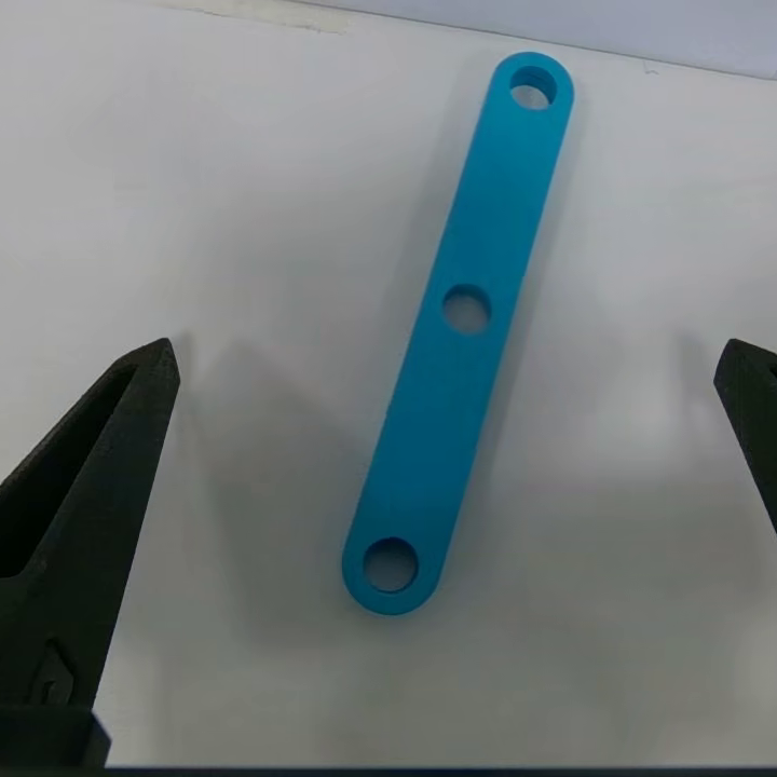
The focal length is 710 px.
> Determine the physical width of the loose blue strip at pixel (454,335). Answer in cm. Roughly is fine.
Somewhere near 2 centimetres.
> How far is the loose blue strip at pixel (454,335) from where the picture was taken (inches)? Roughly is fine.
Maybe 5 inches.
